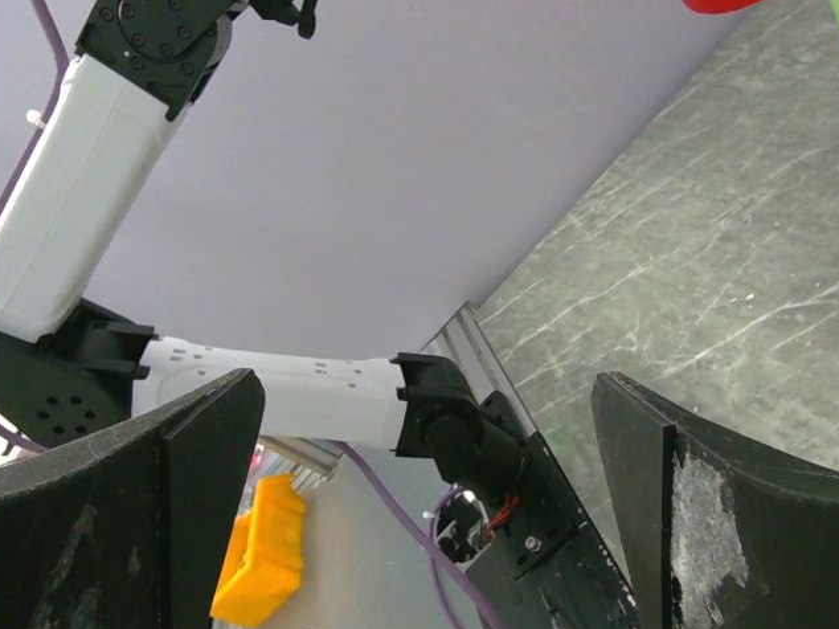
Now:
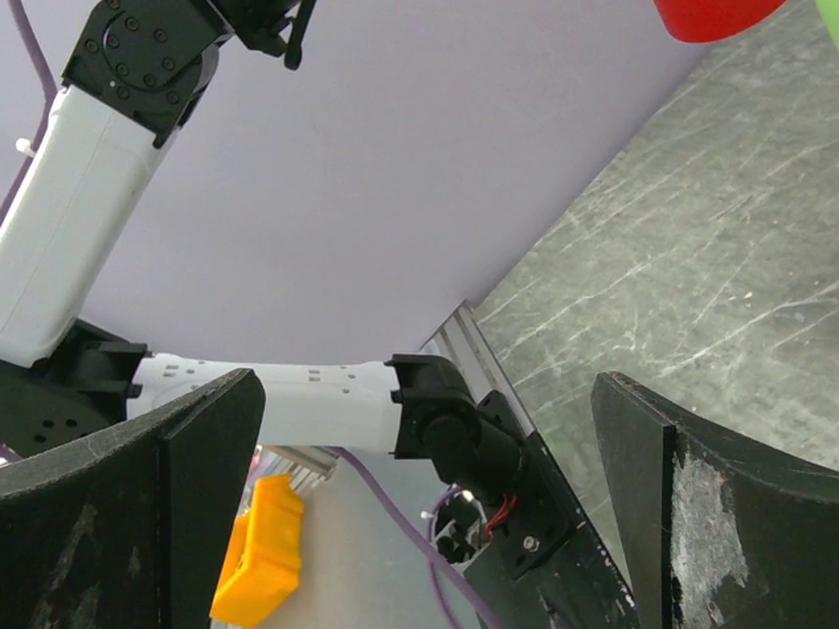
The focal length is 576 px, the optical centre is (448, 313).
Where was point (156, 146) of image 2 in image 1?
moved
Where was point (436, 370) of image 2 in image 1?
[440, 369]
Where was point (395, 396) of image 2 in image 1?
[400, 393]
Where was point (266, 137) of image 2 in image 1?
[270, 138]
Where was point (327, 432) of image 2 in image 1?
[332, 426]
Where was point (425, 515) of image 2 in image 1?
[427, 515]
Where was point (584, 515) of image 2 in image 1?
[585, 516]
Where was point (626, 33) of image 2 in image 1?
[628, 36]
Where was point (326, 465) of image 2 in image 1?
[327, 465]
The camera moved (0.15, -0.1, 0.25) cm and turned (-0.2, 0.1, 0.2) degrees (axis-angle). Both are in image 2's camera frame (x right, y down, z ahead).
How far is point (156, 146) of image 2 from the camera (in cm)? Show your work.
In image 1: it moved, so can't triangulate
Depth by eye ≈ 32.5 cm
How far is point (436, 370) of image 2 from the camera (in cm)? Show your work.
In image 1: (440, 369)
Lens distortion: small
Corrected for the turn = (440, 369) rotated by (0.2, -0.1, -0.2) degrees = (439, 367)
Disparity in x = 439 − 436 = 3 px, too small to triangulate
Depth by eye ≈ 47.8 cm
